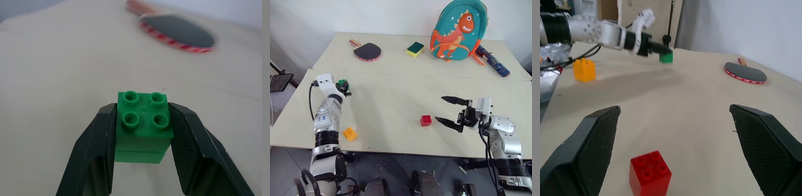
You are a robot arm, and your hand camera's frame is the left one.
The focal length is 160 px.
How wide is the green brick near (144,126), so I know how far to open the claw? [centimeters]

2.7 centimeters

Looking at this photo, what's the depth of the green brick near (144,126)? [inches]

3.3 inches

